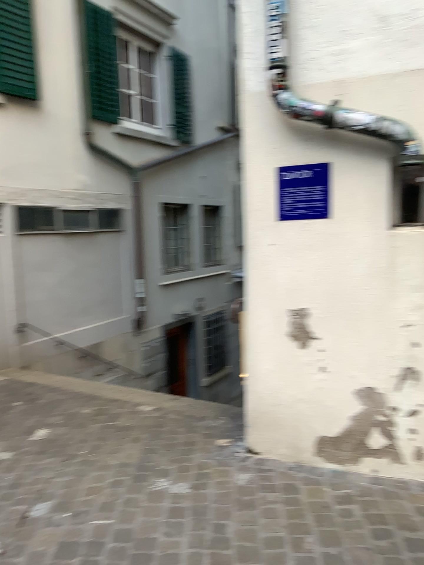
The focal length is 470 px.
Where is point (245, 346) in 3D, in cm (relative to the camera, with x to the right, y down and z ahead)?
(19, 40, 268)

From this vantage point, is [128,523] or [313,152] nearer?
[128,523]

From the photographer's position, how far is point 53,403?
142 inches

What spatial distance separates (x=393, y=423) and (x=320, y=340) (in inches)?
21.4

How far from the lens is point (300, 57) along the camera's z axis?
2.39 metres

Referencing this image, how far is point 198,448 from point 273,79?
82.3 inches

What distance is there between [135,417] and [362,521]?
1716 mm

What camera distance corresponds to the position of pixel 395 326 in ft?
7.68

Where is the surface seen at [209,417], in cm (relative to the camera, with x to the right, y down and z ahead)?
(-1, 98, 327)

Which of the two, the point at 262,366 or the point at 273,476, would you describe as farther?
the point at 262,366

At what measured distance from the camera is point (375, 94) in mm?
2281

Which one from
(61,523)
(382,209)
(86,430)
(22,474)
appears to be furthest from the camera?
(86,430)

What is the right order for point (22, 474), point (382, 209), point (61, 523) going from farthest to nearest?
point (22, 474)
point (382, 209)
point (61, 523)

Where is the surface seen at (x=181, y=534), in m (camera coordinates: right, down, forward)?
(-0.13, 1.10, 2.00)

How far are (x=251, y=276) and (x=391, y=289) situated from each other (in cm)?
72

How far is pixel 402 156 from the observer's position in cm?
219

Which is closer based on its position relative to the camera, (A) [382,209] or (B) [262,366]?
(A) [382,209]

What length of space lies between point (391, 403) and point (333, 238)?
0.88 metres

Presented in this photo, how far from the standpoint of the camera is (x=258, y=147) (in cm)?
251

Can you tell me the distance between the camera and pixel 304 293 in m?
2.50

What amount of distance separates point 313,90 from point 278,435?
1.84 metres

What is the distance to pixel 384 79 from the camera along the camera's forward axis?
2.26m

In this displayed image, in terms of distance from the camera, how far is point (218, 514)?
213 centimetres
